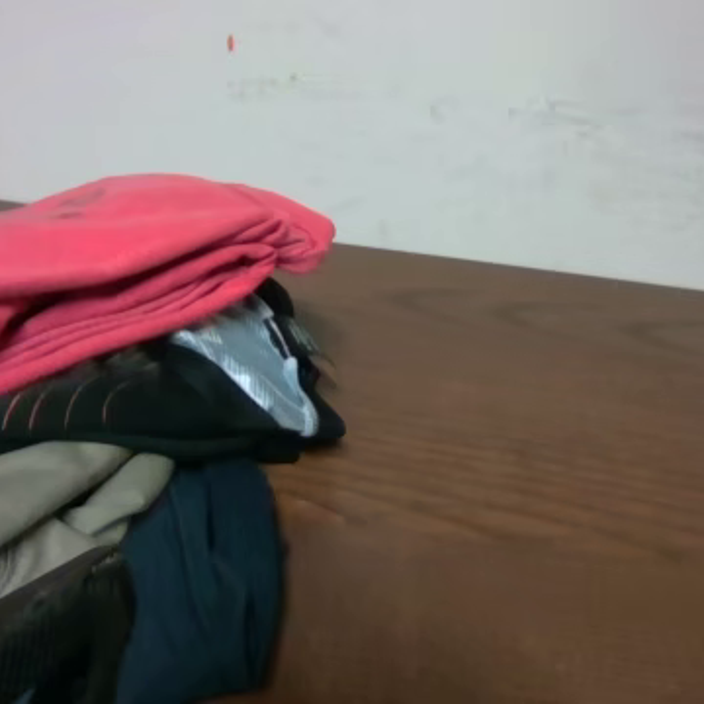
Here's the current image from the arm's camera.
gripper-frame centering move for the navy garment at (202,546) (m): left by 0.090; down by 0.105
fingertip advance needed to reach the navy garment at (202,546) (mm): 118
